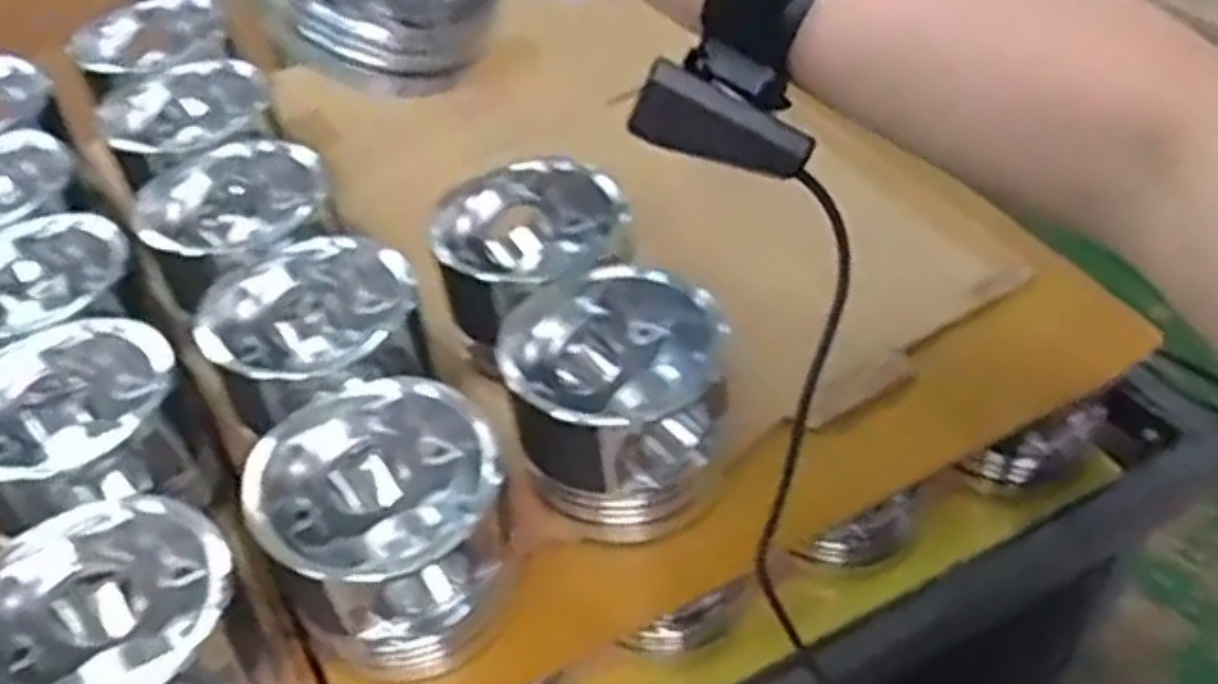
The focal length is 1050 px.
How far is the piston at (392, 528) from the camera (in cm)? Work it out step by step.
Edges: (379, 378), (381, 678)
Real span ≈ 14.7 cm
Apparent span = √((381 − 379)² + (678 − 378)²) = 300 px
Depth = focal length × real span ÷ apparent span = 1050 × 14.7 ÷ 300 = 51.5 cm
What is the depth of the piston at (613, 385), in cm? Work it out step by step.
Edges: (620, 263), (620, 541)
Real span ≈ 14.7 cm
Apparent span = 541 − 263 = 278 px
Depth = focal length × real span ÷ apparent span = 1050 × 14.7 ÷ 278 = 55.5 cm
